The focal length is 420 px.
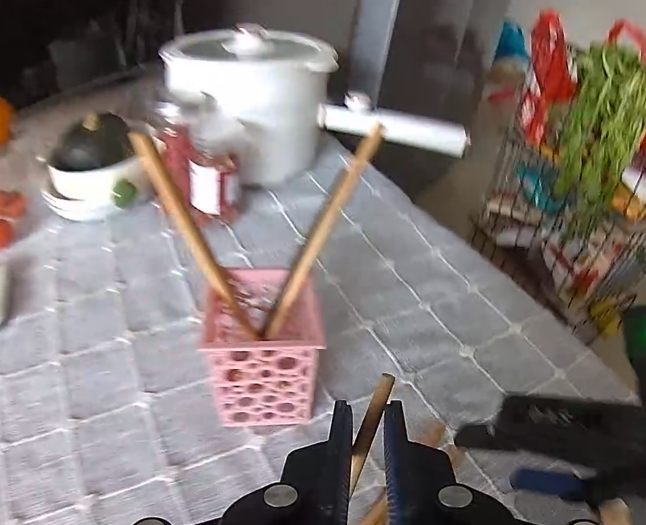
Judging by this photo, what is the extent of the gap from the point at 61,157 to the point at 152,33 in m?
0.292

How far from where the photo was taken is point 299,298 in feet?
0.983

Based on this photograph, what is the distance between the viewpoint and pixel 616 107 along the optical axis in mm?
392

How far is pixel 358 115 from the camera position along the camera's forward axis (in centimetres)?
55.0

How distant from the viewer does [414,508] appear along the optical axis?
73 millimetres

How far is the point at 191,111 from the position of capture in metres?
0.435

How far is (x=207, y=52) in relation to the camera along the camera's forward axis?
48.7cm

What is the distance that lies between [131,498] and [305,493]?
246mm

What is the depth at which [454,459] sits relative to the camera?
0.965ft

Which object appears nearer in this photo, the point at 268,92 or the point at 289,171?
the point at 268,92

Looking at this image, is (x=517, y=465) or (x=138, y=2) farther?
(x=138, y=2)

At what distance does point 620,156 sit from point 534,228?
0.246 meters

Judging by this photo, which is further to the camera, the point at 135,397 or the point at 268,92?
the point at 268,92

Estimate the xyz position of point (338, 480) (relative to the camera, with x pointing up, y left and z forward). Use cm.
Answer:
(-4.7, -0.3, 8.3)

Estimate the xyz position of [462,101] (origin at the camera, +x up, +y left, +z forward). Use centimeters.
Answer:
(49.0, -39.9, 114.8)

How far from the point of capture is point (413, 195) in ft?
3.795

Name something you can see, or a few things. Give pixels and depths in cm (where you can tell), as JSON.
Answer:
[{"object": "red-lidded jar", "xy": [204, 166], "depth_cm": 44.1}, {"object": "white pot", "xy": [248, 105], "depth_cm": 47.4}, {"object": "wooden chopstick", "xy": [375, 413]}, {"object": "pink perforated holder", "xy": [265, 368], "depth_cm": 26.4}, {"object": "grey quilted cloth", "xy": [98, 385], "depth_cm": 31.6}, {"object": "bowl", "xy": [91, 180], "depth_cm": 43.4}]

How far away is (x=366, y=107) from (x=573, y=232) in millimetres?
357
